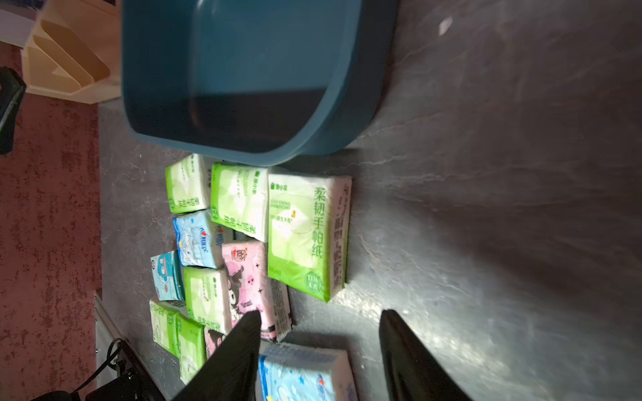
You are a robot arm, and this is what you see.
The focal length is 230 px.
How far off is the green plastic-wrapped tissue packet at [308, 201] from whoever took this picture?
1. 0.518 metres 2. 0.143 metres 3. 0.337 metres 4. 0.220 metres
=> 2
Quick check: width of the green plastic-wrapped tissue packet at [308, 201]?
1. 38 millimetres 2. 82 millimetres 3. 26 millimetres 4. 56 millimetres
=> 4
